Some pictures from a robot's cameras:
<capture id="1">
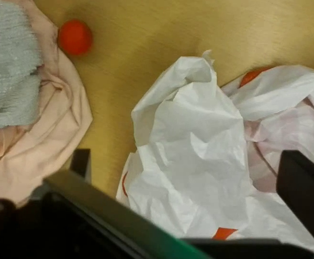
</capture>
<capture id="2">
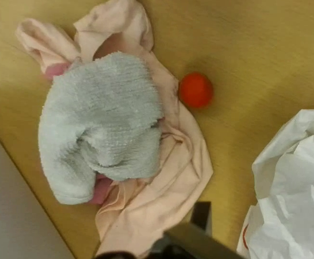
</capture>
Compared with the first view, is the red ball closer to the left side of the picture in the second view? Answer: No.
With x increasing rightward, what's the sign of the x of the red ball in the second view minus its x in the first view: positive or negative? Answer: Positive.
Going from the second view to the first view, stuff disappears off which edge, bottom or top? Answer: Top.
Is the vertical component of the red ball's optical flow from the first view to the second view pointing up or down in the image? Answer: Down.
